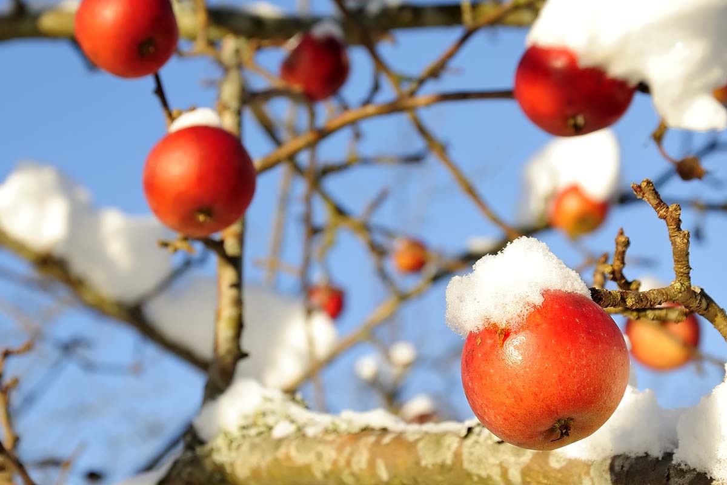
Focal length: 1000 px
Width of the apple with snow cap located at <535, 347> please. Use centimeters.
roughly 6.2 cm
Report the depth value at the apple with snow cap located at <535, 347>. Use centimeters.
roughly 38.1 cm
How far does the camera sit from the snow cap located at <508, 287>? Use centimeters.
roughly 39.3 cm
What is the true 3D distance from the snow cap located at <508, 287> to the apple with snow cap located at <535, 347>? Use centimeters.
roughly 2.7 cm
